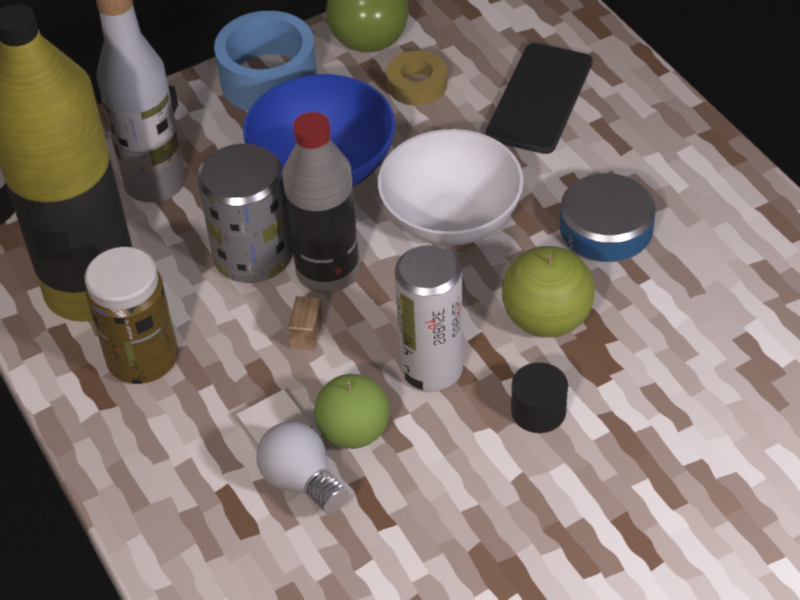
Judging by eye, the bottle near (138, 107) is 4.7 feet from the camera.
The spot at pixel (72, 125) lies at roughly 4.1 feet from the camera.
Looking at the bowl near (450, 186) and the spot at pixel (81, 186), the camera sits closer to the spot at pixel (81, 186).
The front-to-back separation from the cylinder near (539, 397) back to the spot at pixel (509, 130) is 0.8 feet.
